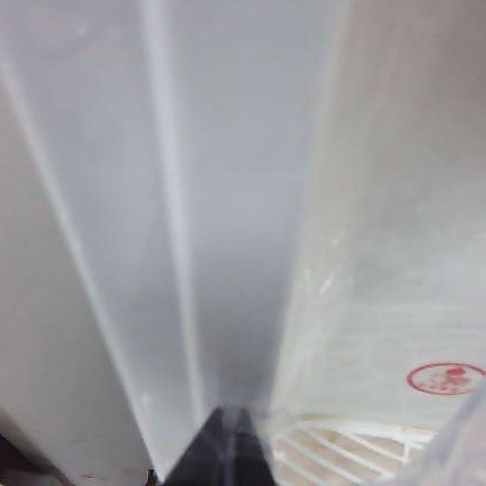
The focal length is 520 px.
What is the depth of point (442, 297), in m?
0.14
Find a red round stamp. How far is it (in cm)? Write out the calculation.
Location: (438, 378)
Opposite edges: (406, 378), (482, 378)
Span in the image = 482 - 406 = 76 px
Physical span ~ 2.4 cm
Distance from the camera = focal length * physical span / span in the image = 520 * 2.4 / 76 = 16.4 cm
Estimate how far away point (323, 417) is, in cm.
20.5
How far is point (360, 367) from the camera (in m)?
0.17
